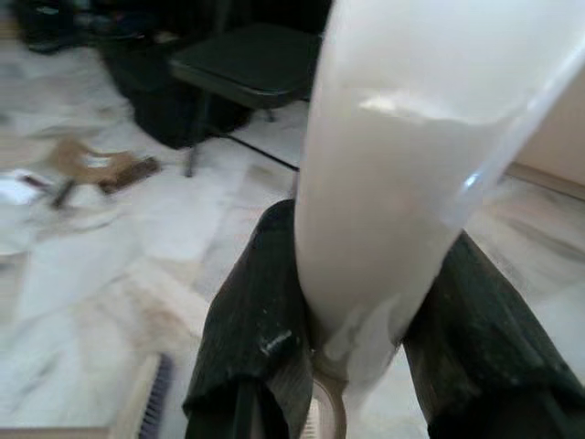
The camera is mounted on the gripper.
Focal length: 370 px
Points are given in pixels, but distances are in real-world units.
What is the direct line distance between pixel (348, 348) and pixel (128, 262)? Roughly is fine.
1045 mm.
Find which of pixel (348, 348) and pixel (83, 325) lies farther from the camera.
Pixel (83, 325).
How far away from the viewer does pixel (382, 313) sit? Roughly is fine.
61 mm.
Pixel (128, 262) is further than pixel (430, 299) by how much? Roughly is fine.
942 mm.
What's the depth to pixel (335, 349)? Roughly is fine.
69 mm.
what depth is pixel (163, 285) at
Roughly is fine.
952 mm.
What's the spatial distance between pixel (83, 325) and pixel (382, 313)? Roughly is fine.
1007 mm.
